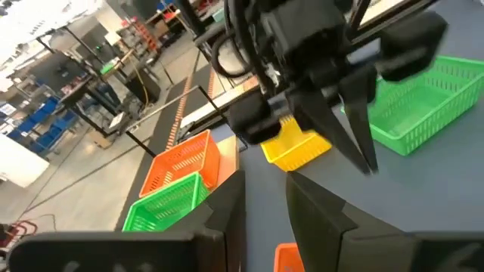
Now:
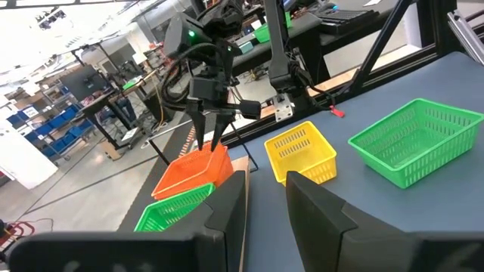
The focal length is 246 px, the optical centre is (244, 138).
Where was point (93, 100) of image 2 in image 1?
[71, 89]
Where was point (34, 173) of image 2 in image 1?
[26, 171]
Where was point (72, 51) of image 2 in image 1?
[38, 38]
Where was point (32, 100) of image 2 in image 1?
[6, 96]
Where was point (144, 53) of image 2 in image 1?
[117, 32]
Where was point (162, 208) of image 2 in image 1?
[148, 204]
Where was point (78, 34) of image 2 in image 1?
[41, 18]
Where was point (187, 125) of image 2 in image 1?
[173, 103]
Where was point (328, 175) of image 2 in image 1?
[322, 148]
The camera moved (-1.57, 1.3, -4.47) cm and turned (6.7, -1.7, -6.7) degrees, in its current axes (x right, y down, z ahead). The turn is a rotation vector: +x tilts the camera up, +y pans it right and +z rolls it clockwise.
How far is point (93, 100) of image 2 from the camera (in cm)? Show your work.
Match in image 1: (71, 89)
Lens distortion: small
Without the rotation = (71, 89) rotated by (-6.7, 1.7, 6.7) degrees = (90, 100)
Shift in x = 90 − 93 = -3 px, too small to triangulate
Depth ≈ 354.6 cm
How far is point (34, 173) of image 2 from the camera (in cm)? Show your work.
Match in image 1: (26, 171)
Lens distortion: small
Without the rotation = (26, 171) rotated by (-6.7, 1.7, 6.7) degrees = (31, 174)
Shift in x = 31 − 34 = -3 px, too small to triangulate
Depth ≈ 416.8 cm
